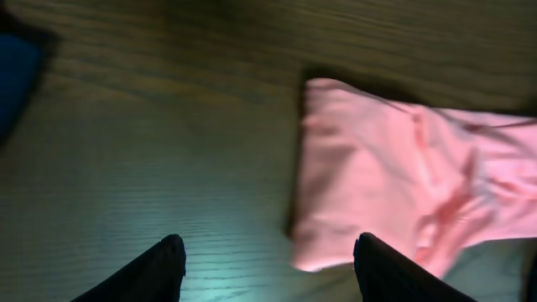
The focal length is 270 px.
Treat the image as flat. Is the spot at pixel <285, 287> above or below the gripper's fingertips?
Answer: below
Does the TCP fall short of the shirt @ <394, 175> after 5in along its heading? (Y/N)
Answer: Y
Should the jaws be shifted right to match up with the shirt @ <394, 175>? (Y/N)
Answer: Y
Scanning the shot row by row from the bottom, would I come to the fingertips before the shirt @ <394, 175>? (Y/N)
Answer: Y
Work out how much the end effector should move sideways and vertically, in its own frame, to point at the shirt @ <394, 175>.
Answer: right 5.4in / down 3.3in
